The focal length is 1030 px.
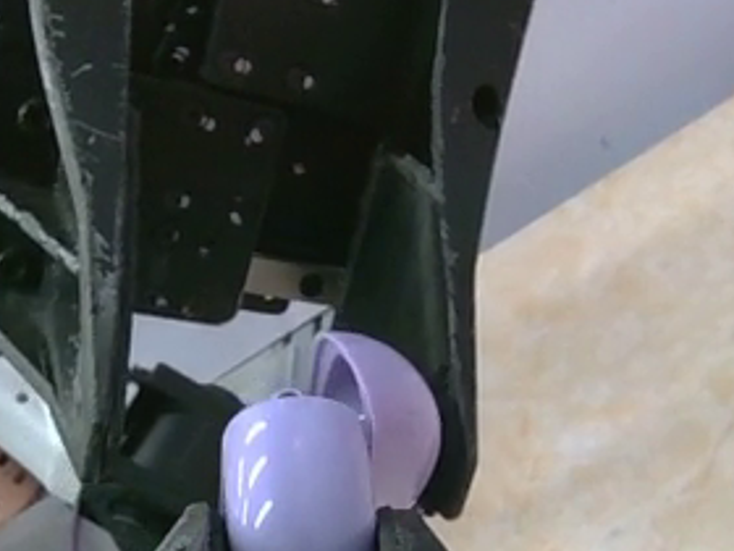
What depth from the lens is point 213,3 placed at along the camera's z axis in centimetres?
21.0

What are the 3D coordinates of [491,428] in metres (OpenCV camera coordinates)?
(0.069, 0.086, 0.571)

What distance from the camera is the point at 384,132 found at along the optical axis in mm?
224

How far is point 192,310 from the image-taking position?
8.83 inches

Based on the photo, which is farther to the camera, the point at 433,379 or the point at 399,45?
the point at 399,45

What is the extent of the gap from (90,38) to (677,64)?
24.27 inches

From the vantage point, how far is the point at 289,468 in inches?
5.15

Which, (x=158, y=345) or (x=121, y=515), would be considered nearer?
(x=121, y=515)

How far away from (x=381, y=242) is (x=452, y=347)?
0.139ft

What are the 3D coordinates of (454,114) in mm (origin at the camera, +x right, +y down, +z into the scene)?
(16, -30, 198)

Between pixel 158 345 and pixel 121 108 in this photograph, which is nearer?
pixel 121 108

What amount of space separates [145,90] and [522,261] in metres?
0.51

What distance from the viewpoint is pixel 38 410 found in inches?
18.37

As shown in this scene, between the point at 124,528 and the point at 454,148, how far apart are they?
33.3 cm

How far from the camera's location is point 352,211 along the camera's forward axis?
0.23 metres

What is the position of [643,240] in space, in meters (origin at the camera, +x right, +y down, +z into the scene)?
(0.164, -0.020, 0.621)

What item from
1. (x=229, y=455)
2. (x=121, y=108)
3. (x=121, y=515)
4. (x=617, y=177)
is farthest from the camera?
(x=617, y=177)

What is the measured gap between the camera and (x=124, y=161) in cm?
16.7

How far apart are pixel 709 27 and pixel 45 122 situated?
1.989 ft

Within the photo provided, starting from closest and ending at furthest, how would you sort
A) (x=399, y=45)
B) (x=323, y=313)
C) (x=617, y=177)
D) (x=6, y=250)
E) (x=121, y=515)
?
(x=6, y=250) < (x=399, y=45) < (x=121, y=515) < (x=617, y=177) < (x=323, y=313)

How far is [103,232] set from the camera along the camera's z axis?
0.16m

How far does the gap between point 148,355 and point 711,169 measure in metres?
0.46

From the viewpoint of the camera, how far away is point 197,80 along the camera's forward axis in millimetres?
213
